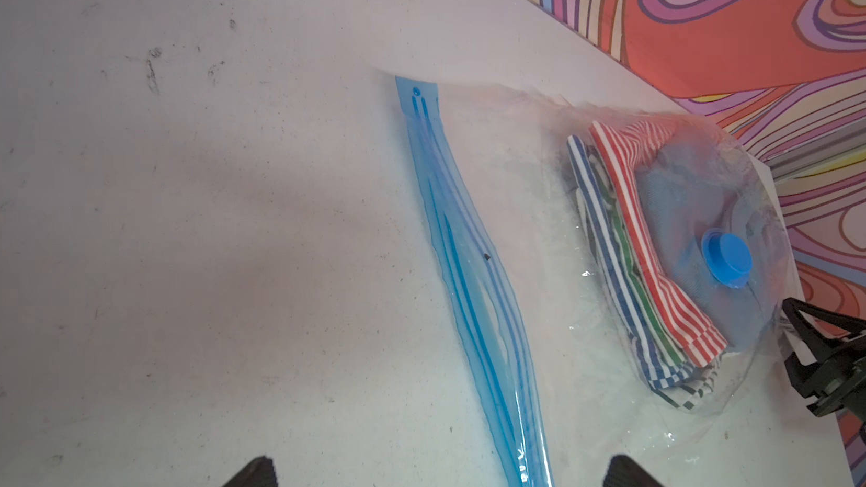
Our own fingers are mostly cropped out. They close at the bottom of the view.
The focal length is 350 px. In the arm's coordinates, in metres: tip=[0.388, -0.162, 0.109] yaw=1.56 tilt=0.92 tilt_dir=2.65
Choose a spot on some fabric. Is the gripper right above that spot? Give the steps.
Fabric: at (675, 380)
Spot straight below the gripper: (340, 444)
Offset right in the image ≈ 0.267 m
Offset up in the image ≈ 0.033 m
Image right, in the arm's axes = (cos(yaw), sin(yaw)) = (cos(1.56), sin(1.56)) = (0.011, 1.000)
Image up, in the arm's axes = (-sin(yaw), cos(yaw)) = (-1.000, 0.011)
Move = offset right × image right + offset up × image up = 0.267 × (0.011, 1.000) + 0.033 × (-1.000, 0.011) = (-0.030, 0.267) m
Target = tip + move = (0.388, -0.162) + (-0.030, 0.267) = (0.358, 0.105) m
Distance to move = √((-0.030)² + 0.267²) = 0.269 m
Lined up (within 0.02 m)? 0.269 ≥ 0.02, so no
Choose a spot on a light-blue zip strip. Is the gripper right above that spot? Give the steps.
Light-blue zip strip: at (487, 314)
Spot straight below the gripper: (340, 444)
Offset right in the image ≈ 0.089 m
Offset up in the image ≈ 0.069 m
Image right, in the arm's axes = (cos(yaw), sin(yaw)) = (cos(1.56), sin(1.56)) = (0.011, 1.000)
Image up, in the arm's axes = (-sin(yaw), cos(yaw)) = (-1.000, 0.011)
Move = offset right × image right + offset up × image up = 0.089 × (0.011, 1.000) + 0.069 × (-1.000, 0.011) = (-0.068, 0.090) m
Target = tip + move = (0.388, -0.162) + (-0.068, 0.090) = (0.320, -0.072) m
Distance to move = √((-0.068)² + 0.090²) = 0.113 m
Lined up (within 0.02 m)? 0.113 ≥ 0.02, so no
